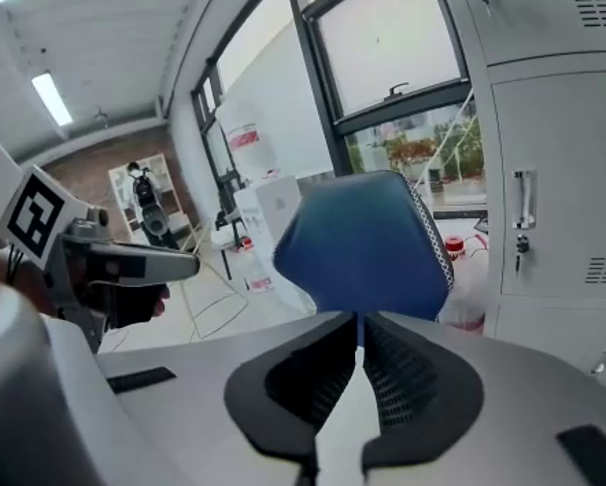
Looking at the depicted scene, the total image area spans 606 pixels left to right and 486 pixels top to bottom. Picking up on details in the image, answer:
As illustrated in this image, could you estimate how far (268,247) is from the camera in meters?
1.291

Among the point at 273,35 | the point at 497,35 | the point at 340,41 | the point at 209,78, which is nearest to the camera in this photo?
the point at 497,35

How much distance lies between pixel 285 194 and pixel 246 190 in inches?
8.88

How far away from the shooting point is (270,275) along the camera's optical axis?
5.018ft

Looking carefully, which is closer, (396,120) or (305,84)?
(396,120)

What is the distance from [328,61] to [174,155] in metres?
3.824

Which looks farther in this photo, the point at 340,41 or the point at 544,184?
the point at 340,41

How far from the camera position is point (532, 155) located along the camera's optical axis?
0.177m

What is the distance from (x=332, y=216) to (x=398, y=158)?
0.947 m

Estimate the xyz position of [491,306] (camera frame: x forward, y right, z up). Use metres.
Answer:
(0.351, 0.416, -0.170)

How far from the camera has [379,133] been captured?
3.741ft

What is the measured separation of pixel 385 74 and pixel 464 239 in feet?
3.312

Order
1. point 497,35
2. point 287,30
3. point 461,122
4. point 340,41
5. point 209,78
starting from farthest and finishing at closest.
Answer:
point 209,78, point 287,30, point 340,41, point 461,122, point 497,35

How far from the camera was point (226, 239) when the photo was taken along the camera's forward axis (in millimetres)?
1972

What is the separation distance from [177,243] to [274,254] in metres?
3.735

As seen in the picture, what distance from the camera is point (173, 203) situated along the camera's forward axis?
12.475 feet

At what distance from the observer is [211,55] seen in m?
2.087

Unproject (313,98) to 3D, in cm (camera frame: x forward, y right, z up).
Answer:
(132.2, 2.7, 106.1)

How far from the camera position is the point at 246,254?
1549mm

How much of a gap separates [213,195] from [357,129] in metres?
2.945

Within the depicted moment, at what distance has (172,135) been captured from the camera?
3.618m

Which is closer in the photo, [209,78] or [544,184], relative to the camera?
[544,184]

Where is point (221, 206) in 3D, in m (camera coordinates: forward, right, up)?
(3.516, -1.391, 0.577)
